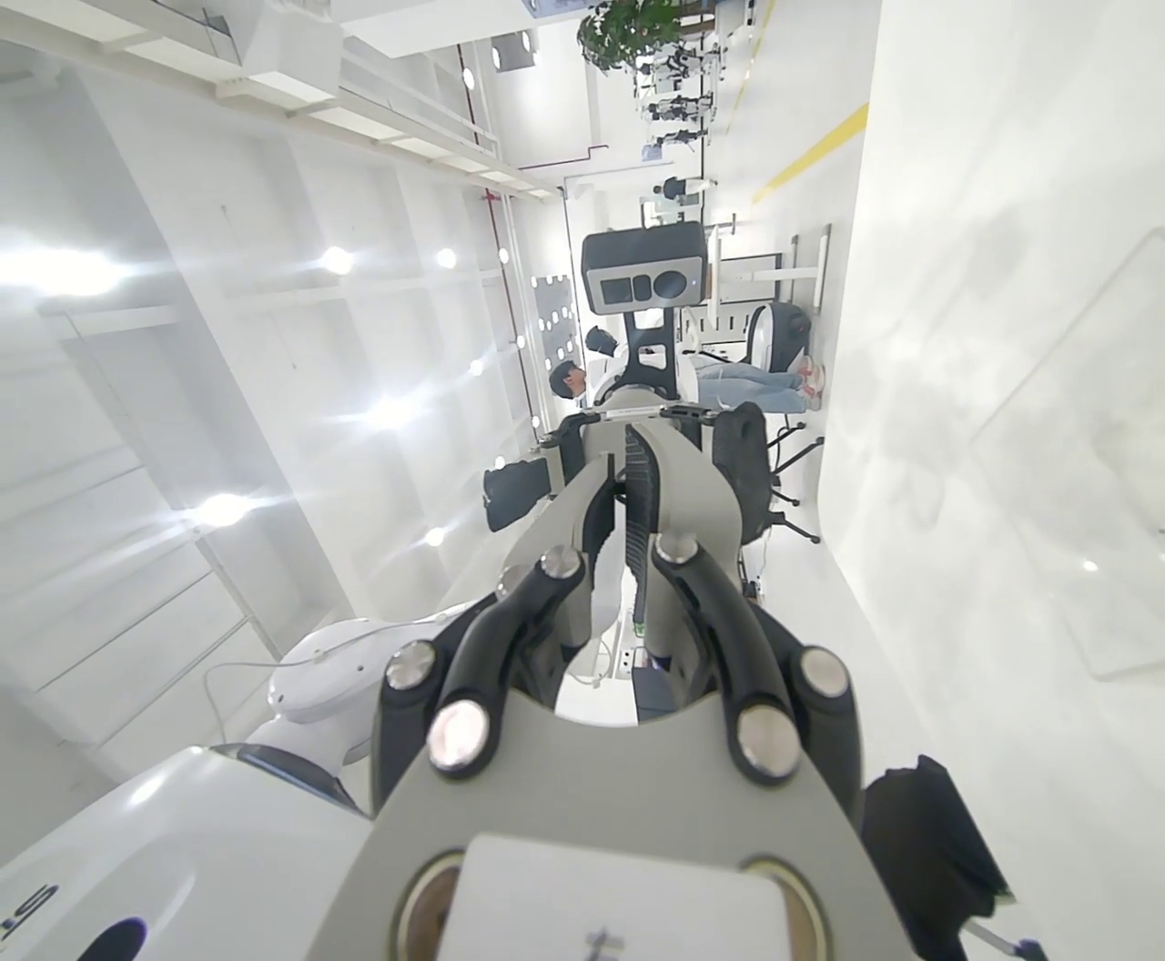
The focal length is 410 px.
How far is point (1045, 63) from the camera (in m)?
0.181
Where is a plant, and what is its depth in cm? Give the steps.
Pixel: (621, 31)
Endpoints: (577, 36), (679, 36)
Apparent size = 679 - 577 = 102 px
Physical size ≈ 110.9 cm
Depth = focal length · physical size / apparent size = 410 · 110.9 / 102 = 445.8 cm
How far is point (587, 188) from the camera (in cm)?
672.4
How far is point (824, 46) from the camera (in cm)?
238.4
